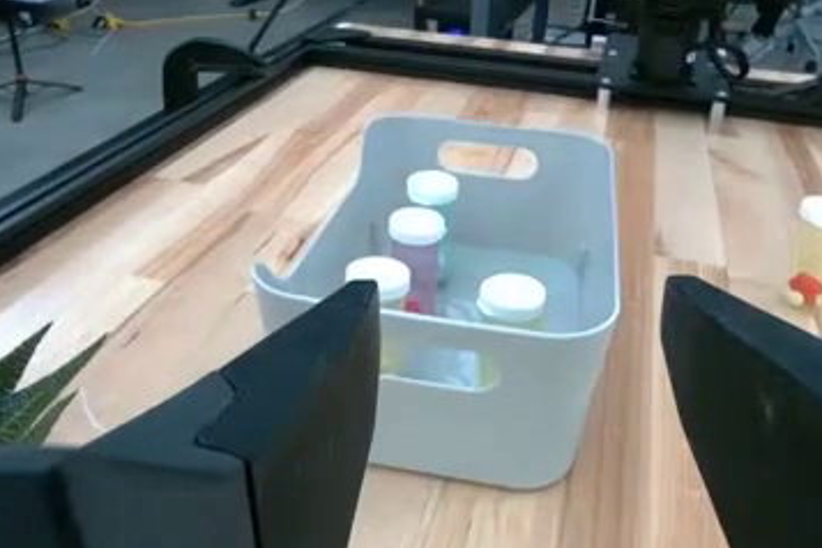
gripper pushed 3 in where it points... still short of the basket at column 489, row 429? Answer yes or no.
Yes
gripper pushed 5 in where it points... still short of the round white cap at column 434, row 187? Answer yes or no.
Yes
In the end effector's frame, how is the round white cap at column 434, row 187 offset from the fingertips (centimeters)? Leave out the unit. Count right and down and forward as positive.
(-3, 10, 31)
